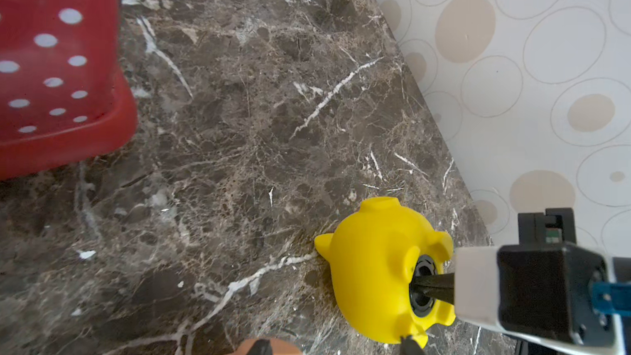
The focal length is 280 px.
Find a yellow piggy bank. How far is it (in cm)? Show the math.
Location: (384, 239)
Endpoints: (342, 313), (446, 232)
Size in pixels = sqrt((446 - 342)^2 + (313 - 232)^2) = 132 px
True size ≈ 10.9 cm
Depth = focal length * true size / size in pixels = 280 * 10.9 / 132 = 23.1 cm
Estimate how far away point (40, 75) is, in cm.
11.2
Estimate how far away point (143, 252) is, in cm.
19.0
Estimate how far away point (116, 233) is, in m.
0.18
